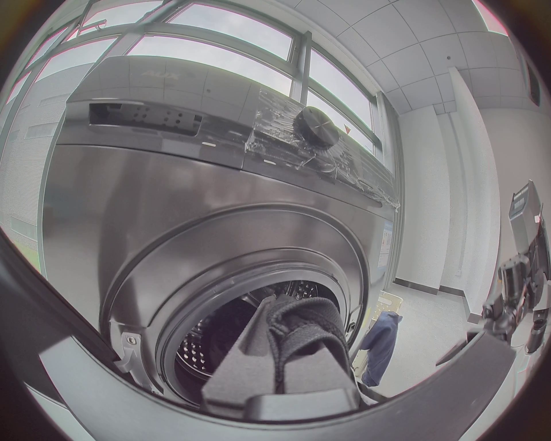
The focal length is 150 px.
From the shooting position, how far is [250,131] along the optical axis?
125mm

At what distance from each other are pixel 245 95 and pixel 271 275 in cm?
19.6

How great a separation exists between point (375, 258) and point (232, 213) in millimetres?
288

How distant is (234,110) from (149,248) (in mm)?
144

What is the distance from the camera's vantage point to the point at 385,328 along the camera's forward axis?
39.2 cm

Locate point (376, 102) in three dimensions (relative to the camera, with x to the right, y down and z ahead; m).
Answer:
(1.597, -1.853, 1.683)

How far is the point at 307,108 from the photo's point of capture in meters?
0.153

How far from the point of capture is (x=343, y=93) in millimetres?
1380

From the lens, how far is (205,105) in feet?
0.342

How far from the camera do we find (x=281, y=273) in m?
0.165

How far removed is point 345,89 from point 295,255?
2.269m

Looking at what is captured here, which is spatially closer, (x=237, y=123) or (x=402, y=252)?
(x=237, y=123)

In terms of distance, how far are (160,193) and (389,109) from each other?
3061 millimetres

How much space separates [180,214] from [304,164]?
136 millimetres

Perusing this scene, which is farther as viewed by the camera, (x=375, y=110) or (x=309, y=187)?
(x=375, y=110)

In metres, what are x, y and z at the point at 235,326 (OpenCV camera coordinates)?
(-0.139, 0.369, 0.440)

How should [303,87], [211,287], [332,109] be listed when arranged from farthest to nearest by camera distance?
1. [332,109]
2. [303,87]
3. [211,287]

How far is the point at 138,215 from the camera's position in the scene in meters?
0.096

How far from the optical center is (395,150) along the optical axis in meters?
1.626

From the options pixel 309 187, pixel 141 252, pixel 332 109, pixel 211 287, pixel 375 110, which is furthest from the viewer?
pixel 375 110

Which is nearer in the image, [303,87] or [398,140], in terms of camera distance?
[303,87]

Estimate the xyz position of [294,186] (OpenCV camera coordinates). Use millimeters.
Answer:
(21, -36, 161)

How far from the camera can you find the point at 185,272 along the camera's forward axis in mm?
122
